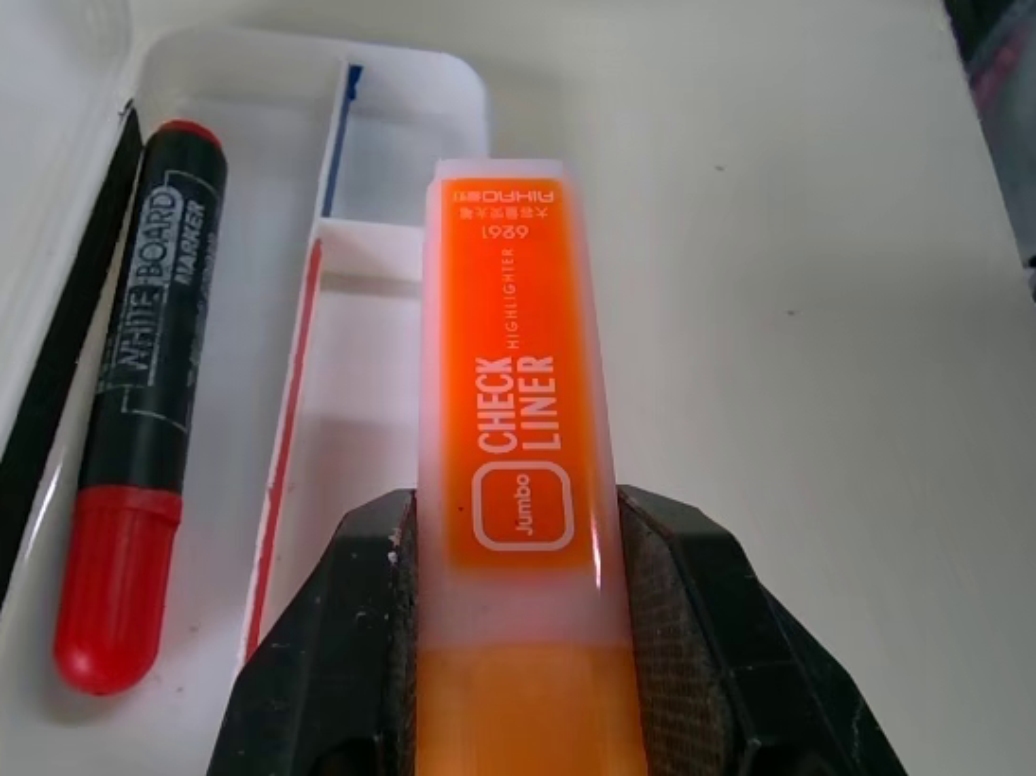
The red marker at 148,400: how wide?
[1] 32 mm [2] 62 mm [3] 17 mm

3

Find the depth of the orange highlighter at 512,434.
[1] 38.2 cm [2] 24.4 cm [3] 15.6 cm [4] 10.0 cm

4

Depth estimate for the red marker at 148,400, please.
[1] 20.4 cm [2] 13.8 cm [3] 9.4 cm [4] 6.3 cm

2

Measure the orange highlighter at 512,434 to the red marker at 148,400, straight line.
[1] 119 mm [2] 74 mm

2

